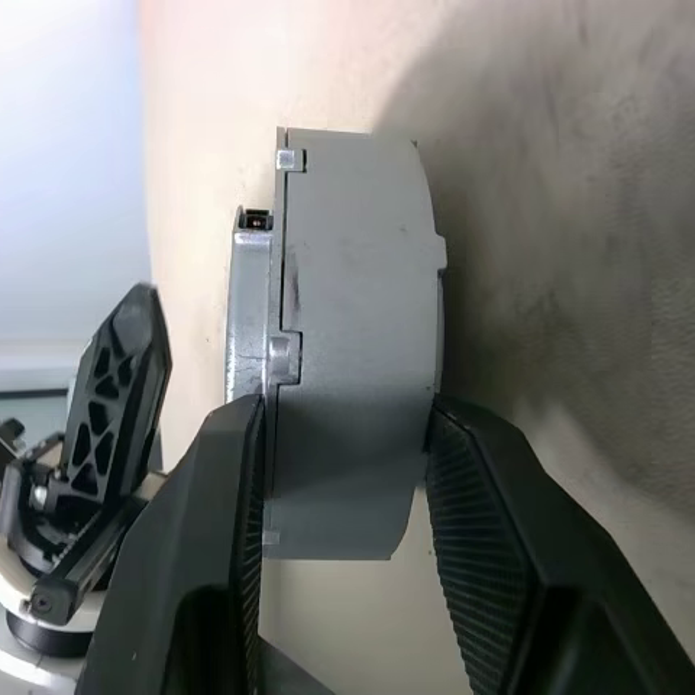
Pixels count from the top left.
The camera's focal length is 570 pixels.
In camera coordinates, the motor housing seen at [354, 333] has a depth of 8.5 cm.
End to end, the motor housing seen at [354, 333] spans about 7.5 cm.
